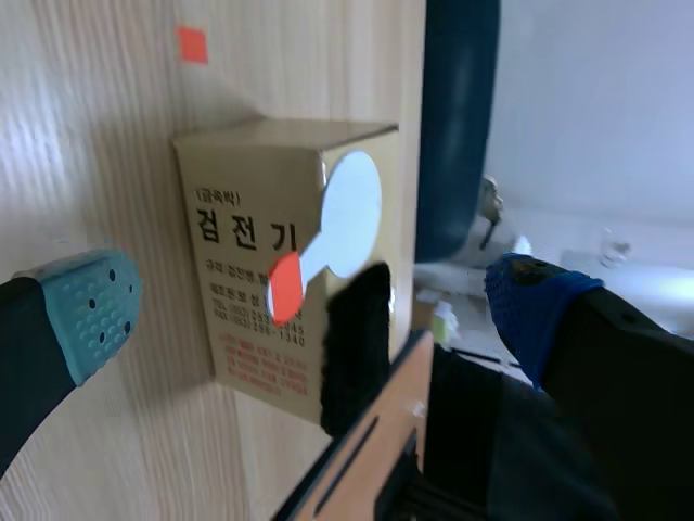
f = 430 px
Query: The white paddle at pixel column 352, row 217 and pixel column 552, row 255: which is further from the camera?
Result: pixel column 552, row 255
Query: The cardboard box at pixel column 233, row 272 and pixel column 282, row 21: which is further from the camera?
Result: pixel column 282, row 21
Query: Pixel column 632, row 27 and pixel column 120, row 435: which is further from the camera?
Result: pixel column 632, row 27
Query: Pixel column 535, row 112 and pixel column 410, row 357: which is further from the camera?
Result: pixel column 535, row 112
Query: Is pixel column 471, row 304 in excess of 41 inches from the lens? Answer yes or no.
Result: yes
